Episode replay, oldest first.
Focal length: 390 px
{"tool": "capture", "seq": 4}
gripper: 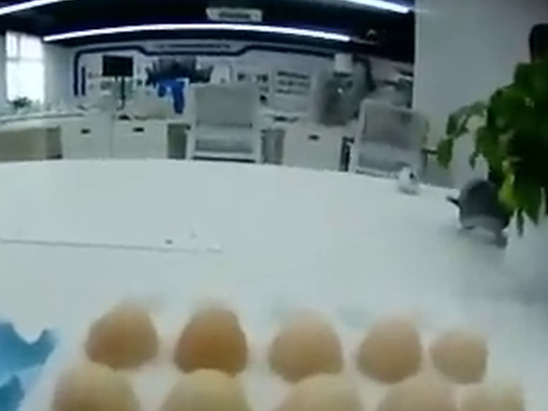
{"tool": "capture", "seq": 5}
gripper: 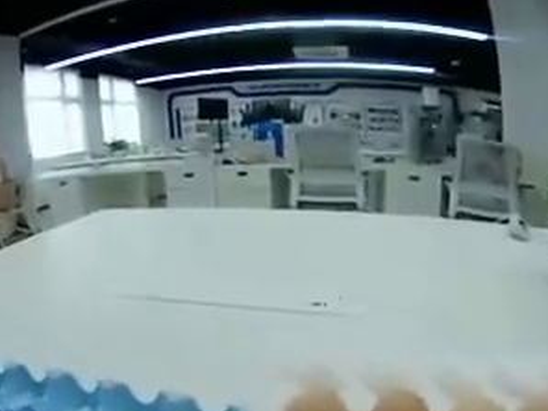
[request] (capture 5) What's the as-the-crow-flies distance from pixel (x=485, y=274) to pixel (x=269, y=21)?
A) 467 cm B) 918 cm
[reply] A)
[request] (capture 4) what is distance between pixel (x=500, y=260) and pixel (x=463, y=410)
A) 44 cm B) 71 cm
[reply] A)
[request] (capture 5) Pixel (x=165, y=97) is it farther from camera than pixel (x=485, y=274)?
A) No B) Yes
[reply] B)
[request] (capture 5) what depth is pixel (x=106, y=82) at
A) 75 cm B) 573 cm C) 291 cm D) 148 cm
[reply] B)
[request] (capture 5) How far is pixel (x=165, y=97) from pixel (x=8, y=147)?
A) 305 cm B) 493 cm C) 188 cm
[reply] A)
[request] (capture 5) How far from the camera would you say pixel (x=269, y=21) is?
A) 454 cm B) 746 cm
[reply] A)
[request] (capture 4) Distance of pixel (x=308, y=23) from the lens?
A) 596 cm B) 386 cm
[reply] A)
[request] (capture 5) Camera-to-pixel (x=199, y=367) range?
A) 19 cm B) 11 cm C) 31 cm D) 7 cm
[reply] C)
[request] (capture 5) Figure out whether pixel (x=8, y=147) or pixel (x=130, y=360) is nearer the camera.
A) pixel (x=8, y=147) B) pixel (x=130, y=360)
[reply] B)
